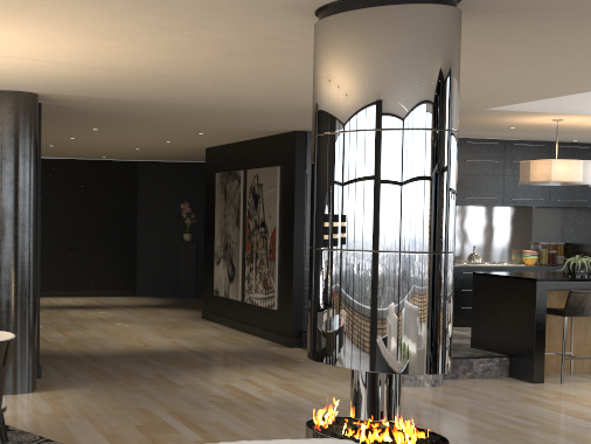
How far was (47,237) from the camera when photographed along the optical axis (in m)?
19.9

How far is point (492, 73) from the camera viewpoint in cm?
786

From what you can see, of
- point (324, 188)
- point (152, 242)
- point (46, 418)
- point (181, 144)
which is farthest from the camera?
point (152, 242)

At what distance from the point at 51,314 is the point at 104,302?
2.70 meters

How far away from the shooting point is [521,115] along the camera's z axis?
10948 mm

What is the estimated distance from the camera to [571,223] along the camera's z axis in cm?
1513

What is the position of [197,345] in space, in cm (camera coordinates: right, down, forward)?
(-124, 157, 1303)

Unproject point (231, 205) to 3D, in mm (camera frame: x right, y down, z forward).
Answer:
(-940, -245, 15141)

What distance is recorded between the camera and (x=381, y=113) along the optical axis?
5078mm

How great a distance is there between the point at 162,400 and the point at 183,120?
3.93m

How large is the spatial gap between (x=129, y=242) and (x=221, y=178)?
5517 millimetres

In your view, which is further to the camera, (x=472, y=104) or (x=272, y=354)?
(x=272, y=354)

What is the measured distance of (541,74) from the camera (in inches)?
311

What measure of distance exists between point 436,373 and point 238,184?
10.00 meters

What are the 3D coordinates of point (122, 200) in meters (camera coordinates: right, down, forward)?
(-3.48, -0.43, 20.48)

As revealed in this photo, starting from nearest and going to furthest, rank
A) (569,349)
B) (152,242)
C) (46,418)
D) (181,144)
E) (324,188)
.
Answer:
(324,188)
(46,418)
(569,349)
(181,144)
(152,242)

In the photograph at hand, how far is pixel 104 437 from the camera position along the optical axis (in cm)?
745

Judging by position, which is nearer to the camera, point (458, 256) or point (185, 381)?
point (185, 381)

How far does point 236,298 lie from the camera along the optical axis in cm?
1489

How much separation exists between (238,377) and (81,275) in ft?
34.1

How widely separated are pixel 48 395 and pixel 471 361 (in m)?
4.42

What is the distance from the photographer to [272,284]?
44.5 ft

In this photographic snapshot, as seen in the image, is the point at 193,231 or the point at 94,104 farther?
the point at 193,231
